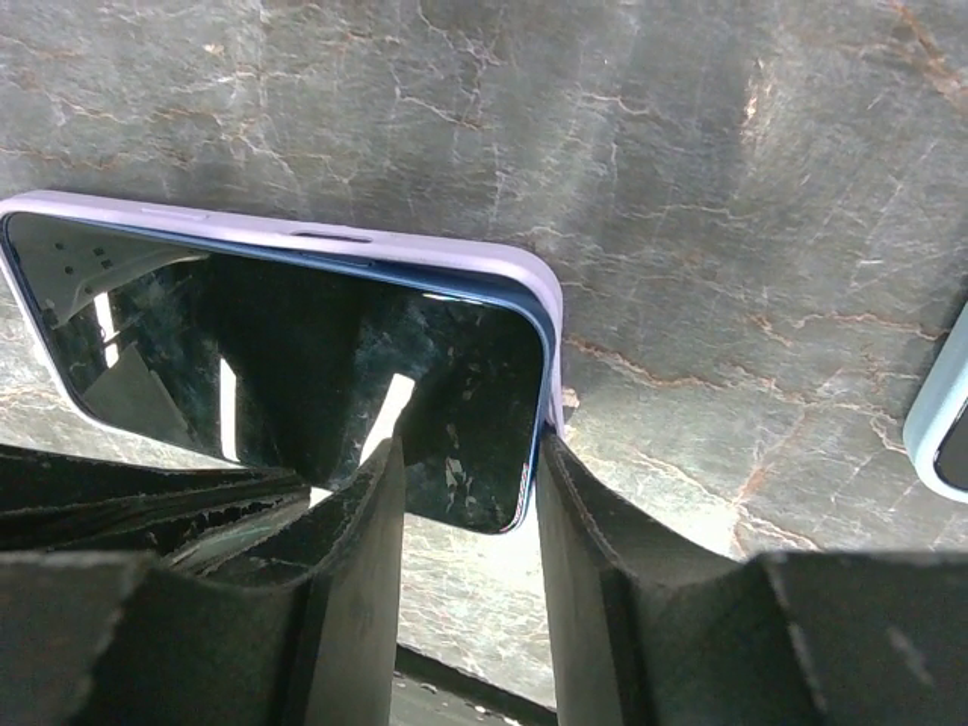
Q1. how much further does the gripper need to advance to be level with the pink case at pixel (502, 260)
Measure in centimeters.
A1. Approximately 2.0 centimeters.

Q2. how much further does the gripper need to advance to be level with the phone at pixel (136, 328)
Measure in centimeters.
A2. Approximately 3.1 centimeters.

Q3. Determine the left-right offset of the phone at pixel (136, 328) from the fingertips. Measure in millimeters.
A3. Something like 92 millimeters left.

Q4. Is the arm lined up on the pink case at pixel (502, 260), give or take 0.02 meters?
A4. nope

